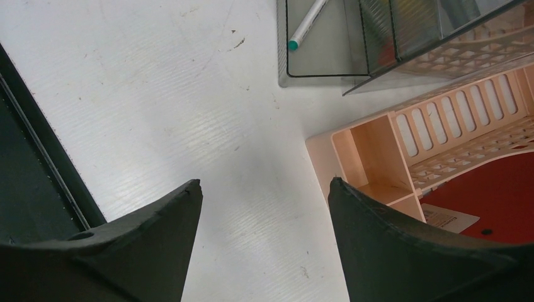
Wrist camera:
Swiping on a touchscreen showing this image from the teal-capped marker @ (295, 41) straight over to the white label @ (451, 220), would the swipe go left or right?
right
Seen from the wrist camera, if a straight sideways move brings the gripper against the white label @ (451, 220), which side of the white label @ (451, 220), right or left, stays untouched?
right
